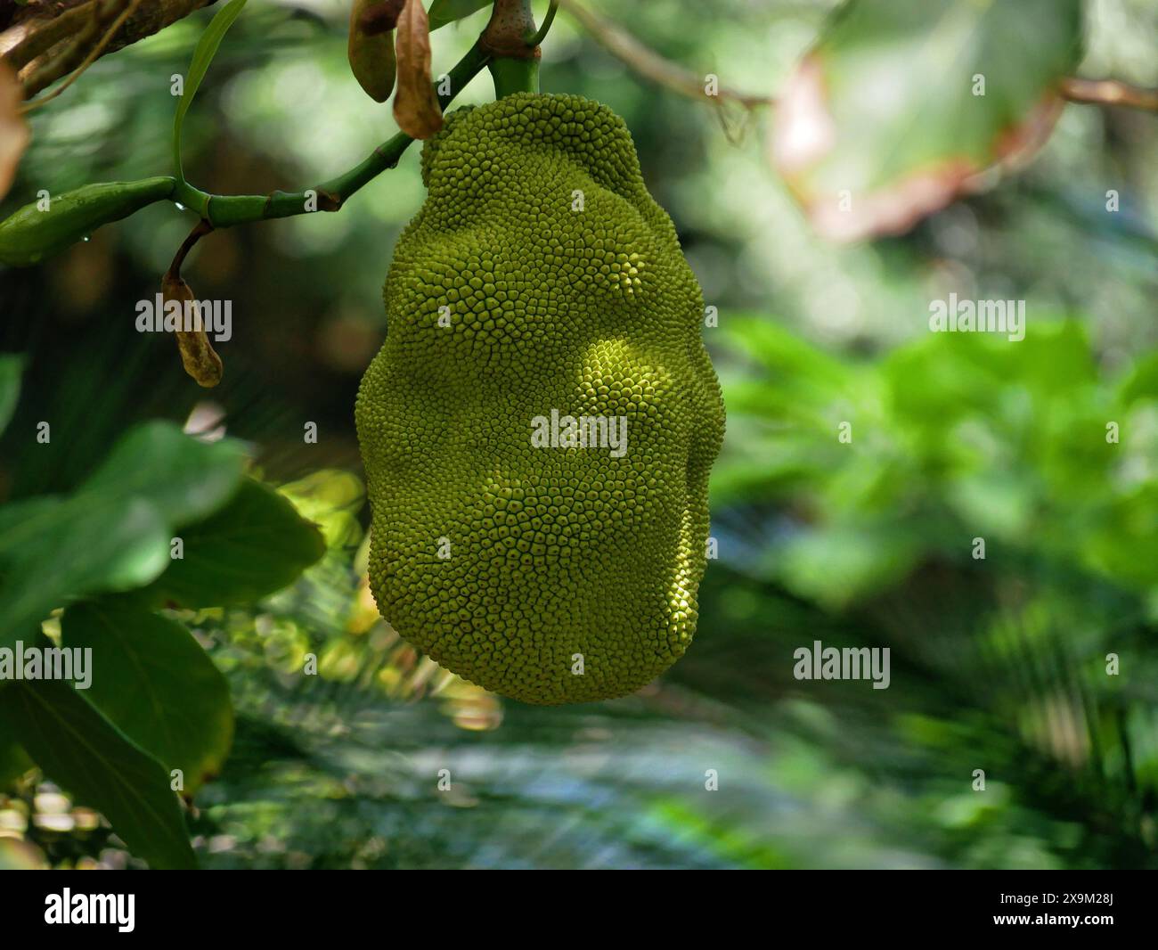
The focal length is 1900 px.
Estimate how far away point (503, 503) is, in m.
1.064
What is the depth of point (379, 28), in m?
1.061
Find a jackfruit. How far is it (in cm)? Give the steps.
Pixel: (541, 413)
Opposite edges: (527, 93), (545, 700)
Size in pixels = sqrt((545 - 527)^2 + (700 - 93)^2) = 607 px
True size ≈ 35.0 cm
Depth = focal length * true size / size in pixels = 1900 * 35.0 / 607 = 109.6 cm
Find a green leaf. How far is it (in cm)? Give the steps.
Pixel: (155, 683)
Opposite edges: (84, 602), (220, 769)
Size in pixels = sqrt((220 - 84)^2 + (769 - 602)^2) = 215 px
True size ≈ 14.0 cm
Depth = focal length * true size / size in pixels = 1900 * 14.0 / 215 = 123.7 cm
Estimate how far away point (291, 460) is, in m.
1.626
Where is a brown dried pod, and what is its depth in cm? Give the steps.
Pixel: (193, 336)
Opposite edges: (169, 271), (211, 386)
Size in pixels = sqrt((211 - 169)^2 + (386 - 271)^2) = 122 px
True size ≈ 7.4 cm
Depth = focal length * true size / size in pixels = 1900 * 7.4 / 122 = 115.2 cm
